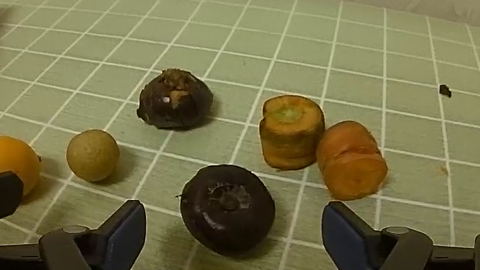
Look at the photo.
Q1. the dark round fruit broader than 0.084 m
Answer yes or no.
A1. no

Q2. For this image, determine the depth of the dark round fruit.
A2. The camera is separated from the dark round fruit by 0.171 m.

